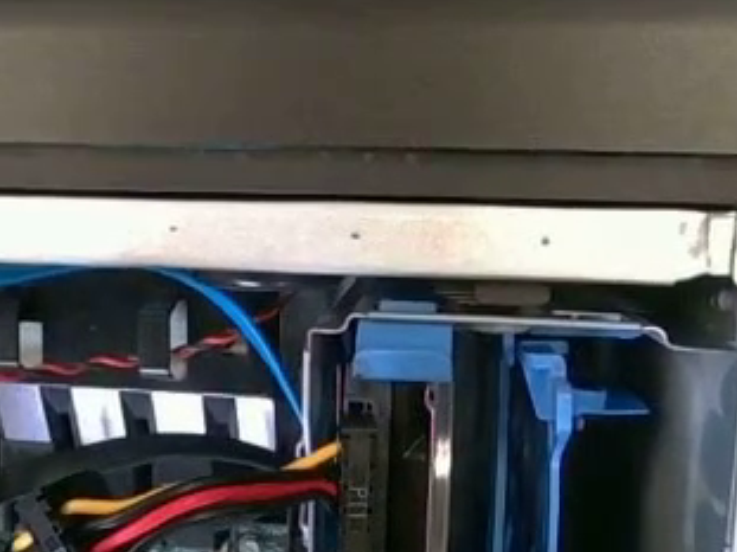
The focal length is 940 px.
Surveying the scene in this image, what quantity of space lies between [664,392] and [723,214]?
0.190 ft

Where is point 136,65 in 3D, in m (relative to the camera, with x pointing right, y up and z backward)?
(-0.036, 0.032, -0.143)

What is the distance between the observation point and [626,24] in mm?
139

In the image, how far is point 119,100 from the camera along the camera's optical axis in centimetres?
14.3

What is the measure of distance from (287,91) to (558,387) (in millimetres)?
70

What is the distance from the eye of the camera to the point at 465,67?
0.458 feet

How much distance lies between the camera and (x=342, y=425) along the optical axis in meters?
0.162

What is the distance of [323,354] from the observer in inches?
6.40

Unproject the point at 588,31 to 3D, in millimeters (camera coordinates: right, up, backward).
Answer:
(31, 35, -139)

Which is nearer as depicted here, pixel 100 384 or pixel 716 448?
pixel 716 448

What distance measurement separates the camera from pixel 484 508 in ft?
0.647

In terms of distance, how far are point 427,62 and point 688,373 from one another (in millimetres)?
81

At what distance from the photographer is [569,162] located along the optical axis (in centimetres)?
14.1

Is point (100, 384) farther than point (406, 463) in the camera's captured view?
Yes

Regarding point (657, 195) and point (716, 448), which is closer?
point (657, 195)

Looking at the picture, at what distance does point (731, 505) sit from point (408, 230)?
68mm

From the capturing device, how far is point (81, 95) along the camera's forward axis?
0.470ft

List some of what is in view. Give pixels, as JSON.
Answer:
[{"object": "thin blue cable", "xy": [245, 316]}]
